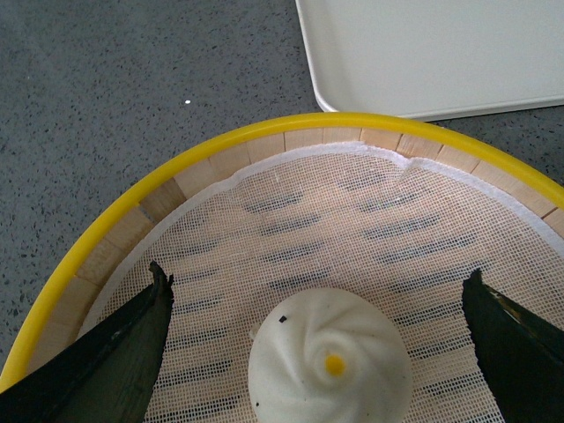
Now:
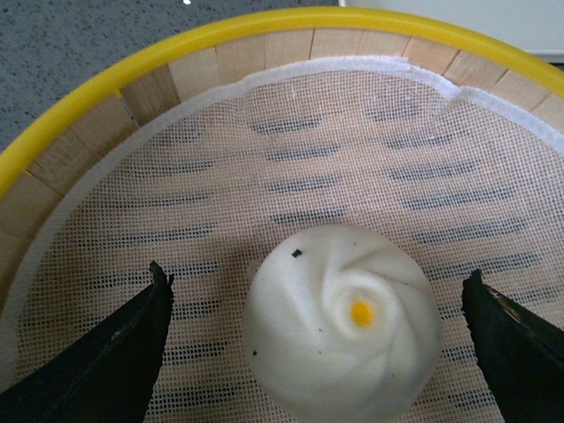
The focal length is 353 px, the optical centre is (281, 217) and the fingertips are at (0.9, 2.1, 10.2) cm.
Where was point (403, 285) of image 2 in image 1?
[369, 337]
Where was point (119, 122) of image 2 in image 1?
[140, 224]
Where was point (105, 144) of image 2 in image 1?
[130, 242]
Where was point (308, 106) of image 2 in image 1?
[290, 186]
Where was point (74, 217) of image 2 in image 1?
[110, 303]
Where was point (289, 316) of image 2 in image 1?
[280, 372]
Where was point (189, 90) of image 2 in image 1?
[191, 189]
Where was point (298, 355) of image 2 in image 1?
[289, 403]
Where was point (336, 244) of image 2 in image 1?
[314, 308]
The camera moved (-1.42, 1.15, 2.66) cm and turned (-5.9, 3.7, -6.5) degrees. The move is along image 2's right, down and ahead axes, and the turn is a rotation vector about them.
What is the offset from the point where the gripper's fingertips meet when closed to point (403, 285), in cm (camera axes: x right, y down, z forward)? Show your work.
Same point in image 1: (369, 337)
Lens distortion: small
With the camera's turn undone = (369, 337) rotated by (5.9, -3.7, 6.5) degrees = (331, 304)
Disparity in x = 331 - 403 = -72 px
Pixels from centre = 331 - 281 = 50 px
Depth = (focal length * move right - pixels from centre * move ahead) / disparity = (353 * (-1.42) - 50 * 2.66) / (-72) = (-501.26 - 133) / (-72) = -634.26 / (-72) = 8.8 cm
Right of the camera = (x - centre x) * depth / focal length = (403 - 281) * 8.8 / 353 = 3.0 cm
Down from the camera = (y - centre y) * depth / focal length = (285 - 217) * 8.8 / 353 = 1.7 cm
Offset = (right, down, depth) - fingertips = (3.0, 1.7, 8.8) - (0.9, 2.1, 10.2) = (2.1, -0.4, -1.4) cm
Is that point where the fingertips would close? maybe
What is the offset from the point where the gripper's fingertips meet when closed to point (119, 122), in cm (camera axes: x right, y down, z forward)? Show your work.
Same point in image 1: (140, 224)
Lens distortion: small
With the camera's turn undone = (140, 224) rotated by (5.9, -3.7, 6.5) degrees = (114, 169)
Disparity in y = 169 - 122 = 47 px
Pixels from centre = 169 - 217 = -48 px
Depth = (focal length * move down - pixels from centre * move ahead) / disparity = (353 * 1.15 - (-48) * 2.66) / 47 = (405.95 - (-127.68)) / 47 = 533.63 / 47 = 11.4 cm
Right of the camera = (x - centre x) * depth / focal length = (119 - 281) * 11.4 / 353 = -5.2 cm
Down from the camera = (y - centre y) * depth / focal length = (122 - 217) * 11.4 / 353 = -3.1 cm
Offset = (right, down, depth) - fingertips = (-5.2, -3.1, 11.4) - (0.9, 2.1, 10.2) = (-6.1, -5.2, 1.2) cm
Is that point where the fingertips would close? no
